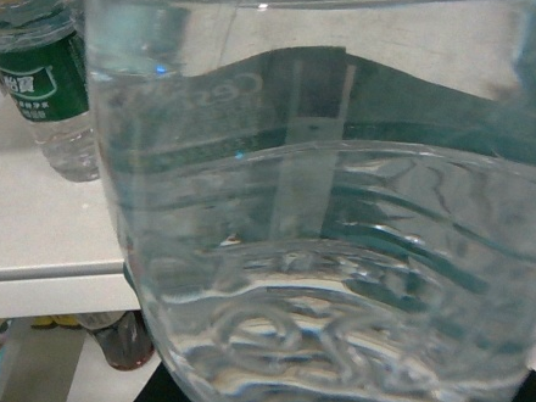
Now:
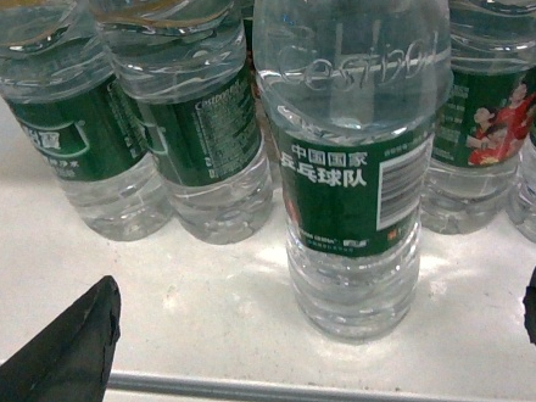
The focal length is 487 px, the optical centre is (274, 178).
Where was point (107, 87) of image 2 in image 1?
[69, 40]
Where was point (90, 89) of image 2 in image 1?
[57, 40]
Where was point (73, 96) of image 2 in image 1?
[43, 46]
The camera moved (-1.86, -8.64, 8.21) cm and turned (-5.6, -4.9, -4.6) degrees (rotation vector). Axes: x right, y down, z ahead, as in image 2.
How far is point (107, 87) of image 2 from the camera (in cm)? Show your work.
Same point in image 1: (69, 40)
Lens distortion: small
Without the rotation = (69, 40) rotated by (5.6, 4.9, 4.6) degrees = (124, -22)
Disparity in y = -22 − 87 = -109 px
Pixels from centre = -22 − 178 = -200 px
Depth = (focal length × move down − pixels from centre × move ahead) / disparity = (487 × (-8.64) − (-200) × 8.21) / (-109) = (-4207.68 − (-1642)) / (-109) = -2565.68 / (-109) = 23.5 cm
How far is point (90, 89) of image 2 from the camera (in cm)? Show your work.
Same point in image 1: (57, 40)
Lens distortion: small
Without the rotation = (57, 40) rotated by (5.6, 4.9, 4.6) degrees = (112, -23)
Disparity in y = -23 − 89 = -112 px
Pixels from centre = -23 − 178 = -201 px
Depth = (focal length × move down − pixels from centre × move ahead) / disparity = (487 × (-8.64) − (-201) × 8.21) / (-112) = (-4207.68 − (-1650.21)) / (-112) = -2557.47 / (-112) = 22.8 cm
